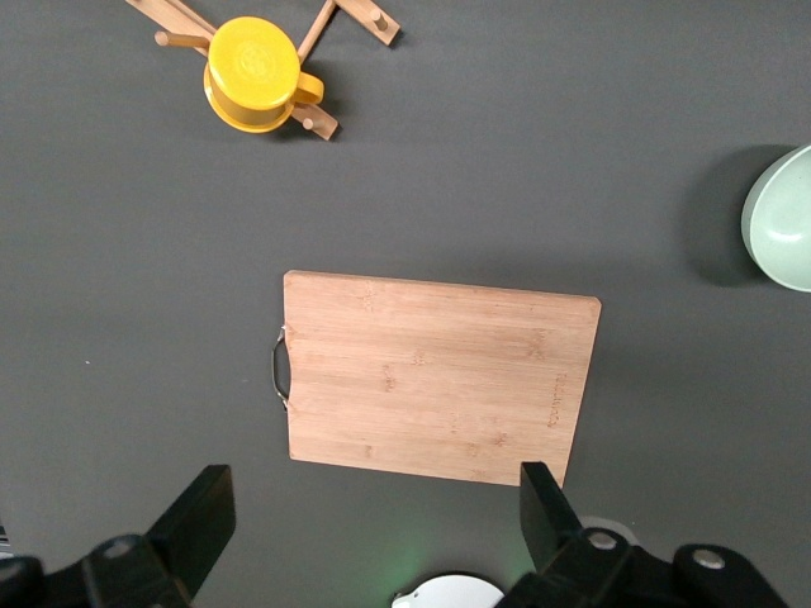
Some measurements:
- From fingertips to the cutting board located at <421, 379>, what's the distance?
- About 38.1cm.
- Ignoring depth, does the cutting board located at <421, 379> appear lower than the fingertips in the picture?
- No.
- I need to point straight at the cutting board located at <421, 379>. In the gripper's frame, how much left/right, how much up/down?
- Right by 2.3cm, then down by 4.8cm.
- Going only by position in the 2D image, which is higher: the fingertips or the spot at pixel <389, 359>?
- The spot at pixel <389, 359>.
